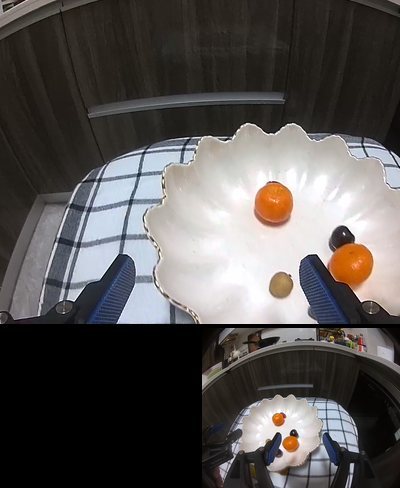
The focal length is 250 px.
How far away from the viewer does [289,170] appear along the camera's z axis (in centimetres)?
31.4

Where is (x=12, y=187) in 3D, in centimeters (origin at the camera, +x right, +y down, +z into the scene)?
(-71.8, 7.1, 74.9)

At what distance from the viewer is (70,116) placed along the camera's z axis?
0.698 metres

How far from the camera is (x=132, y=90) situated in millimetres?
665

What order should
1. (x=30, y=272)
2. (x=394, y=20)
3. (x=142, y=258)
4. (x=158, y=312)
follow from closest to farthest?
(x=158, y=312) < (x=142, y=258) < (x=394, y=20) < (x=30, y=272)

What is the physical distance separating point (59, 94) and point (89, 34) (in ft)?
0.699

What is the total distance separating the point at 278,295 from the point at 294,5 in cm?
63.3

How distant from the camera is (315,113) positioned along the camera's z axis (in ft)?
2.330

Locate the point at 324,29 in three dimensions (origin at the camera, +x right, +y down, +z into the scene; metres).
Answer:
(0.322, -0.371, 0.537)

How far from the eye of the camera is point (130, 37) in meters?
0.566

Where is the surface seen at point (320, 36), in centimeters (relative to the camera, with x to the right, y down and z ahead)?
(31.5, -35.3, 55.1)

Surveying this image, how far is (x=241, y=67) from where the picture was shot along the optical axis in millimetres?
629

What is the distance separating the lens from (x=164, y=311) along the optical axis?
20.4 cm

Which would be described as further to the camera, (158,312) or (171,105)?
(171,105)

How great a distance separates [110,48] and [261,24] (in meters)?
0.390

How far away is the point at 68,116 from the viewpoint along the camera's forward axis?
0.700 m

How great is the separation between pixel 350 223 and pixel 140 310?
25.9cm

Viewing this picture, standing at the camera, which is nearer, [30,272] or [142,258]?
[142,258]

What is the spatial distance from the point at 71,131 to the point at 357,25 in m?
0.922

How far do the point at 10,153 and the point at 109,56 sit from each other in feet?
1.796

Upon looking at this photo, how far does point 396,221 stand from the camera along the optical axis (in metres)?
0.207

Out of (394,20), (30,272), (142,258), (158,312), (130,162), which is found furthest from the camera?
(30,272)

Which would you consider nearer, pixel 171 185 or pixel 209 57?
pixel 171 185
